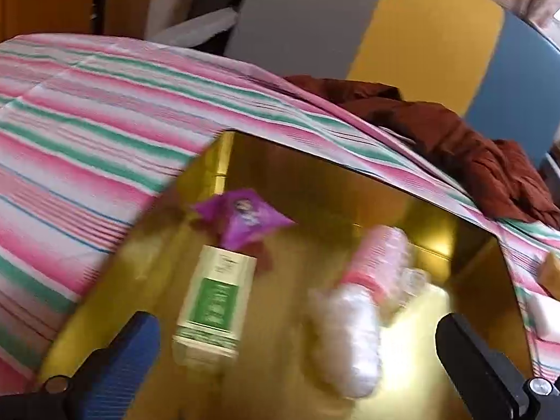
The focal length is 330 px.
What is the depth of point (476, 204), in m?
0.417
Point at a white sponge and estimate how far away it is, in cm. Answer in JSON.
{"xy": [555, 322], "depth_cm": 27.0}
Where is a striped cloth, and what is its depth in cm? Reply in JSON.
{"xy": [16, 169], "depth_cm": 22.8}
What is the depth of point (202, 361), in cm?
16.0
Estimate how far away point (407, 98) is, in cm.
89.6
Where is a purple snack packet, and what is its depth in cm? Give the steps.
Location: (240, 217)
Opposite edges: (231, 190), (255, 240)
Span in the image = sqrt((255 - 231)^2 + (240 - 190)^2) = 55 px
Physical span: about 4.1 cm
Depth = focal length * physical span / span in the image = 330 * 4.1 / 55 = 24.6 cm
